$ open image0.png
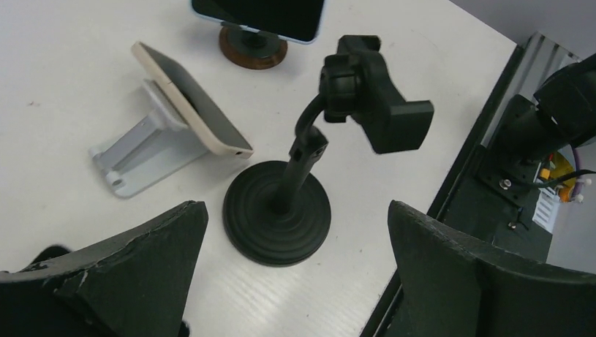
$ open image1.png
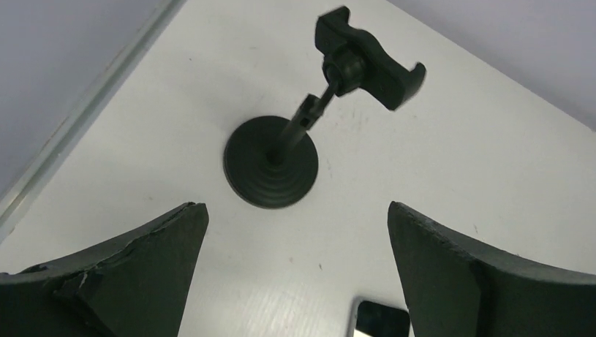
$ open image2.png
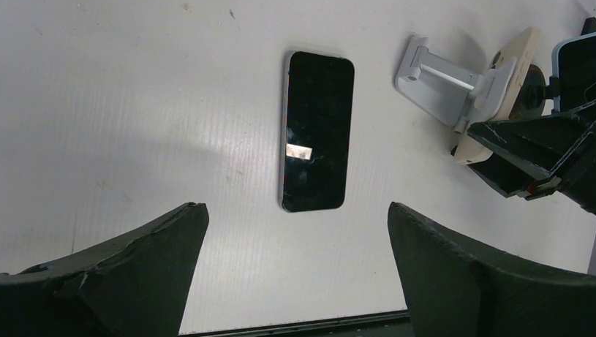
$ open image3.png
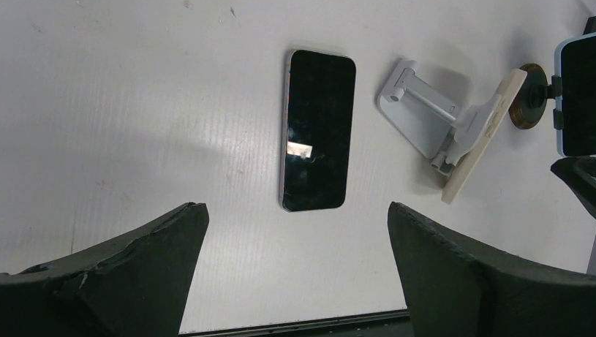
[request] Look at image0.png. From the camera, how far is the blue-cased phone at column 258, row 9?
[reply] 14.0 inches.
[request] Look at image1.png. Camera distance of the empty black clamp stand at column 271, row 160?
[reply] 14.3 inches.
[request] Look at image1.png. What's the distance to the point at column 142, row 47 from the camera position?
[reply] 15.1 inches.
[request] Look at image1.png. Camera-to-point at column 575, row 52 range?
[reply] 19.5 inches.
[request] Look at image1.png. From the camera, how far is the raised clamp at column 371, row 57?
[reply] 7.7 inches.
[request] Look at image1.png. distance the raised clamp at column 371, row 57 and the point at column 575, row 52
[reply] 20.0 inches.
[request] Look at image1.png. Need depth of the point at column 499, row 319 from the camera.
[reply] 2.6 inches.
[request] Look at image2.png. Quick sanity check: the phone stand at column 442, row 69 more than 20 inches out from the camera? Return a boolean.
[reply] False
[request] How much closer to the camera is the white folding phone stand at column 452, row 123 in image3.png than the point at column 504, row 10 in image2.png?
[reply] 2.7 inches.
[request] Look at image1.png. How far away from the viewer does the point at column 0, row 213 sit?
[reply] 11.6 inches.
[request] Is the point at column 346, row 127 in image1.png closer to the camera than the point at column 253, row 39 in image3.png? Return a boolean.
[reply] False
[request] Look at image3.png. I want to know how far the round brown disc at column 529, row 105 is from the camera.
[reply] 17.7 inches.
